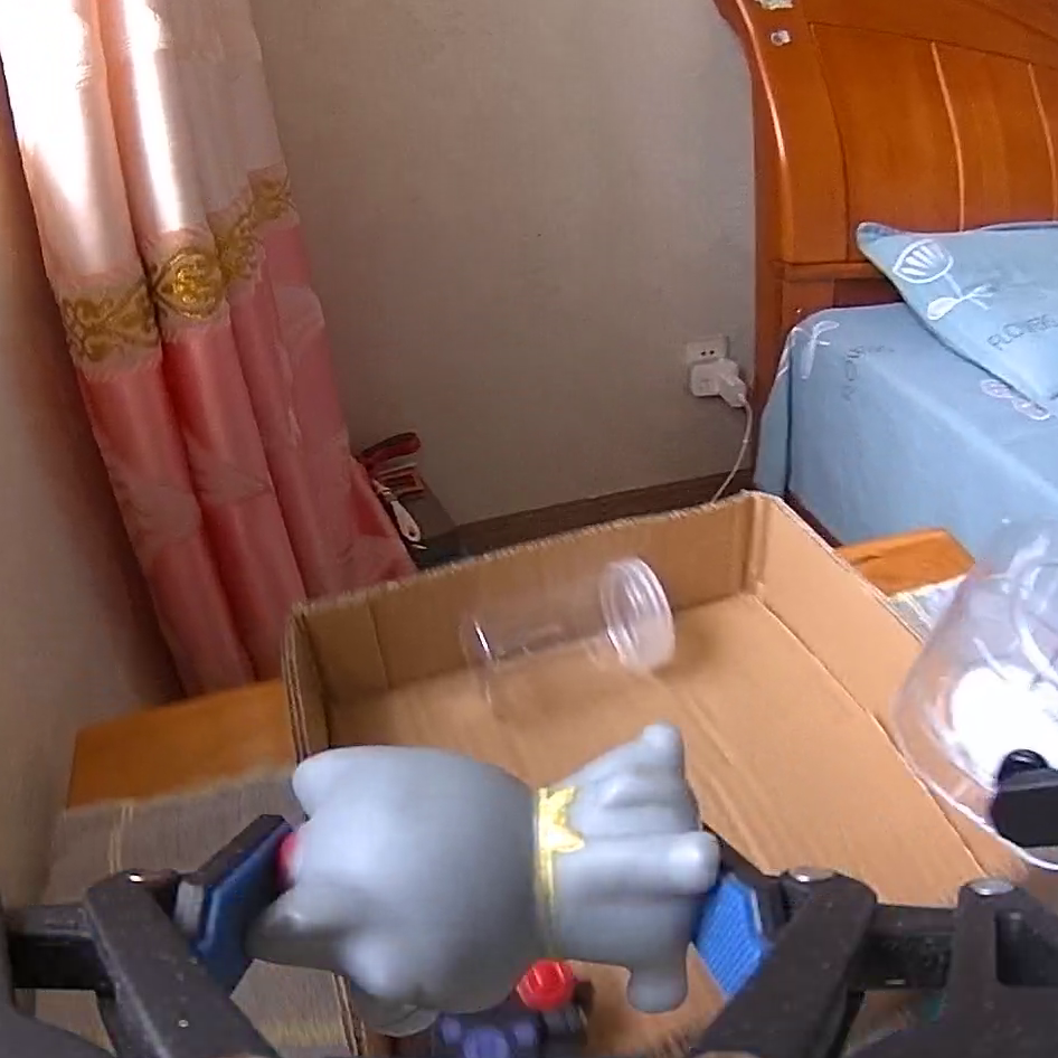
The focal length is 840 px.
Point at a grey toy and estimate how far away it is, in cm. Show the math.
Pixel: (438, 875)
Edges: (278, 898), (718, 865)
Span in pixels = √((718 − 278)² + (898 − 865)²) = 441 px
Physical span ≈ 6.4 cm
Distance from the camera = focal length × physical span / span in pixels = 840 × 6.4 / 441 = 12.2 cm
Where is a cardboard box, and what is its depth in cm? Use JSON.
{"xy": [793, 658], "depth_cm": 40.3}
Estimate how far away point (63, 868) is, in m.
0.36
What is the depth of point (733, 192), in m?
1.20
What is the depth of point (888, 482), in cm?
100.8
